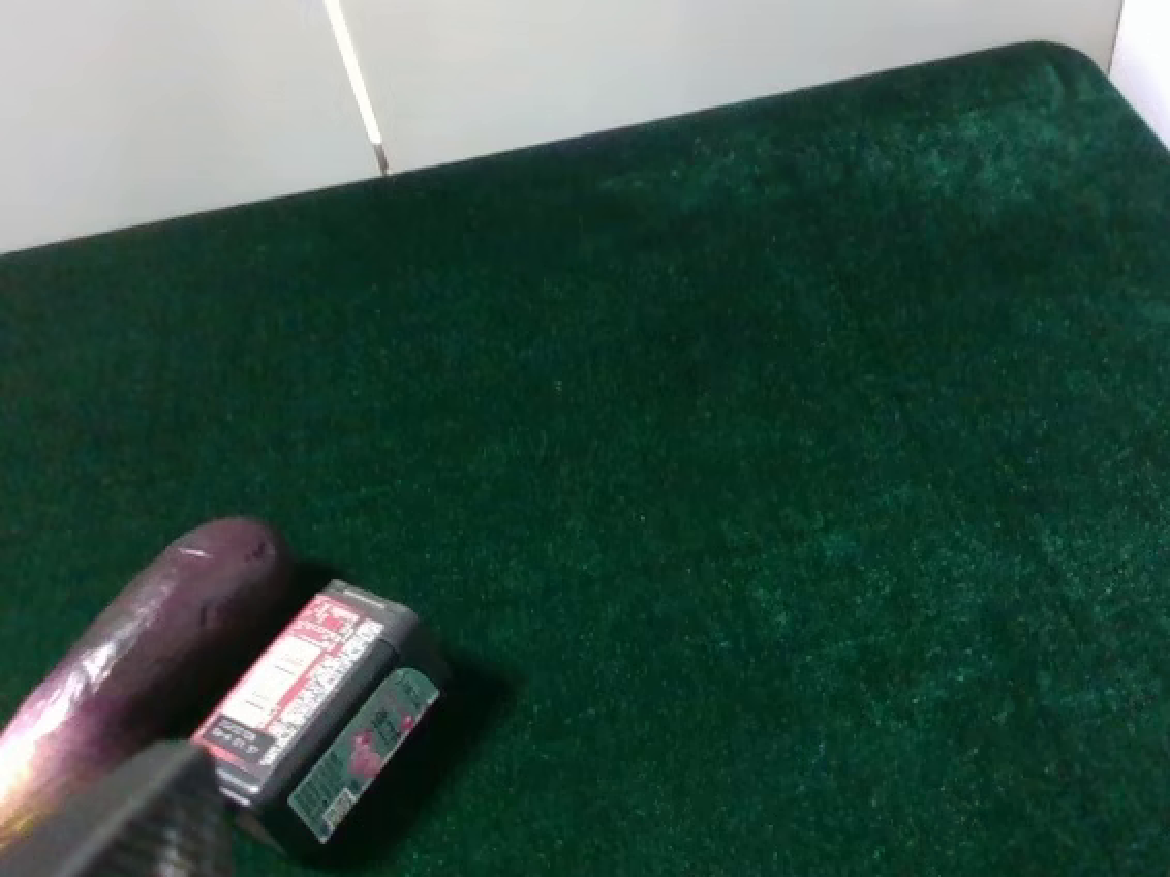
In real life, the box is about 8.1 cm long.
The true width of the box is 5.6 cm.
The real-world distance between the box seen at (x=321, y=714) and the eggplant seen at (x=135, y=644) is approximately 7.9 cm.
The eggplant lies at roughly 42.6 cm from the camera.
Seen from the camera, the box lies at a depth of 39.6 cm.
